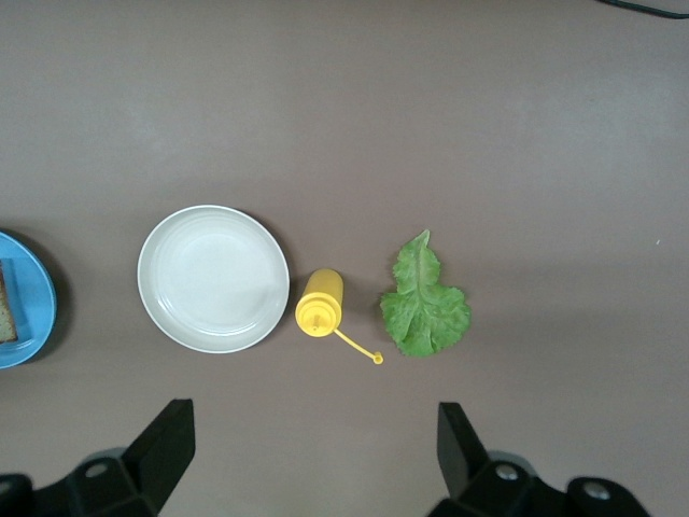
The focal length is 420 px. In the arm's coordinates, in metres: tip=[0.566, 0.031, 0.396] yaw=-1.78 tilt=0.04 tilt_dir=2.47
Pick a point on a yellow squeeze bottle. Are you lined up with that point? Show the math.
Yellow squeeze bottle: pixel (319, 307)
Spot straight below the gripper: (342, 258)
Offset right in the image ~ -0.020 m
Offset up in the image ~ -0.028 m
Image right, in the arm's axes = (cos(yaw), sin(yaw)) = (cos(-1.78), sin(-1.78)) = (-0.208, -0.978)
Image up, in the arm's axes = (-sin(yaw), cos(yaw)) = (0.978, -0.208)
Move = offset right * image right + offset up * image up = -0.020 * (-0.208, -0.978) + (-0.028) * (0.978, -0.208) = (-0.023, 0.025) m
Goal = tip + move = (0.566, 0.031) + (-0.023, 0.025) = (0.543, 0.056) m
Length of the move = sqrt((-0.023)**2 + 0.025**2) = 0.034 m
Lined up (within 0.02 m)? 0.034 >= 0.02, so no
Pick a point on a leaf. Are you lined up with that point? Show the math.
Leaf: pixel (426, 317)
Spot straight below the gripper: (342, 258)
Offset right in the image ~ 0.114 m
Offset up in the image ~ -0.080 m
Image right, in the arm's axes = (cos(yaw), sin(yaw)) = (cos(-1.78), sin(-1.78)) = (-0.208, -0.978)
Image up, in the arm's axes = (-sin(yaw), cos(yaw)) = (0.978, -0.208)
Move = offset right * image right + offset up * image up = 0.114 * (-0.208, -0.978) + (-0.080) * (0.978, -0.208) = (-0.102, -0.095) m
Goal = tip + move = (0.566, 0.031) + (-0.102, -0.095) = (0.464, -0.064) m
Length of the move = sqrt((-0.102)**2 + (-0.095)**2) = 0.139 m
Lined up (within 0.02 m)? 0.139 >= 0.02, so no
